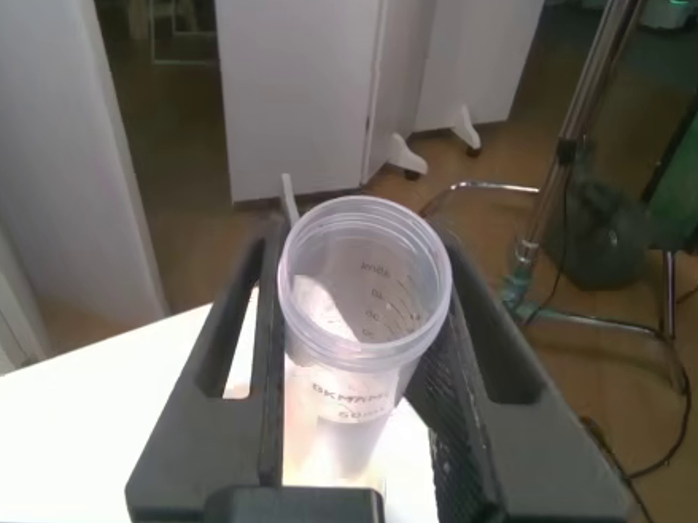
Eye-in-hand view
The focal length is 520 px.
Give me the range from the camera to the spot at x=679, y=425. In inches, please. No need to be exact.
I'd estimate 44 in.
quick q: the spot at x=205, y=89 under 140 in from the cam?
yep
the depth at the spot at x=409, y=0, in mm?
It's 1372 mm away.
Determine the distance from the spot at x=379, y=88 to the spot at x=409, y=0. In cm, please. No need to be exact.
approx 24 cm
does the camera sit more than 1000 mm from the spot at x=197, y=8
yep
